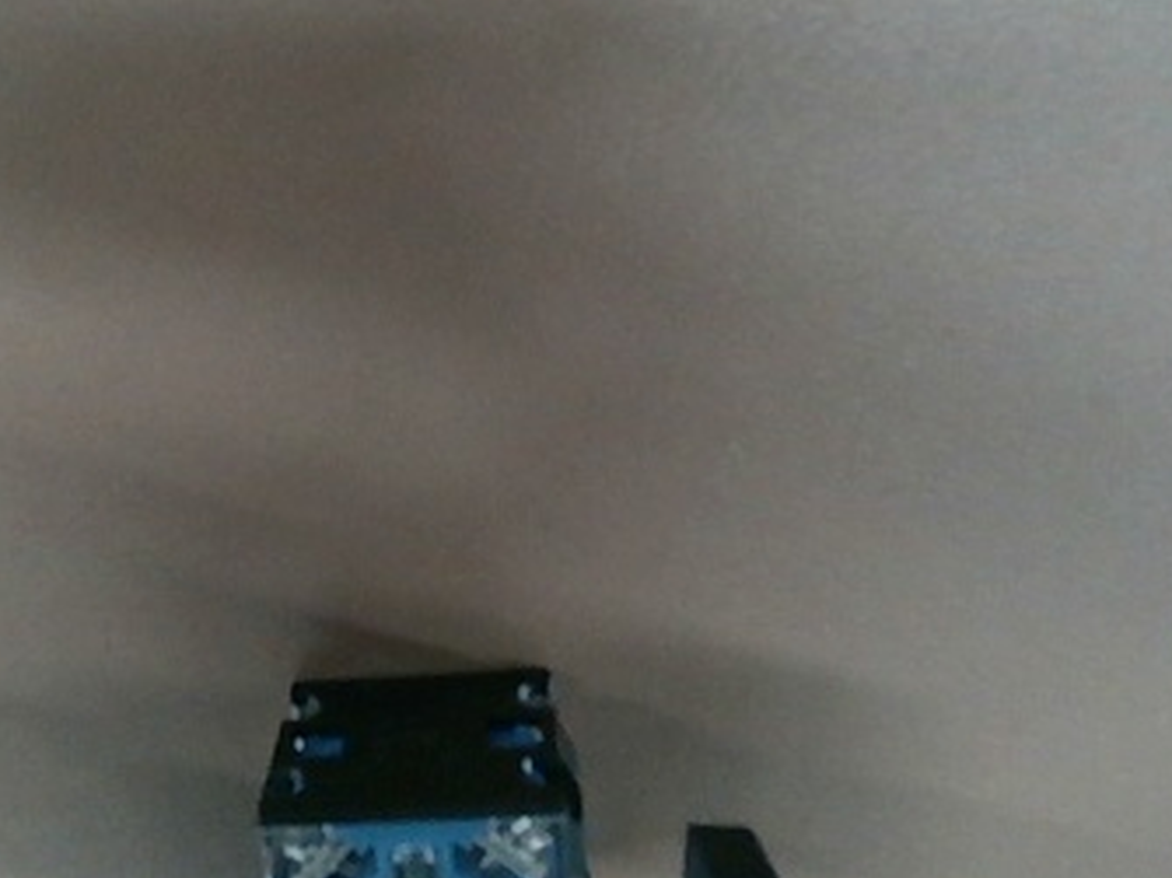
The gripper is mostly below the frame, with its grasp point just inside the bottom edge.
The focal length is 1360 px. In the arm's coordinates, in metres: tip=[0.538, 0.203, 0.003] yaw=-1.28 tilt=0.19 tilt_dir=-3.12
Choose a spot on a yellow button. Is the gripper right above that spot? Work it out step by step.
Yellow button: at (425, 865)
Where the gripper would land: (297, 855)
Error right in the picture ≈ 0.015 m
Error up in the picture ≈ 0.013 m
Picture right, in the arm's axes = (cos(yaw), sin(yaw)) = (cos(-1.28), sin(-1.28)) = (0.287, -0.958)
Picture up, in the arm's axes = (-sin(yaw), cos(yaw)) = (0.958, 0.287)
Move = error right × picture right + error up × picture up = 0.015 × (0.287, -0.958) + 0.013 × (0.958, 0.287) = (0.017, -0.011) m
Target = tip + move = (0.538, 0.203) + (0.017, -0.011) = (0.555, 0.192) m
Length of the move = √(0.017² + (-0.011)²) = 0.02025 m
Lined up (within 0.02 m)? 0.02025 ≥ 0.02, so no
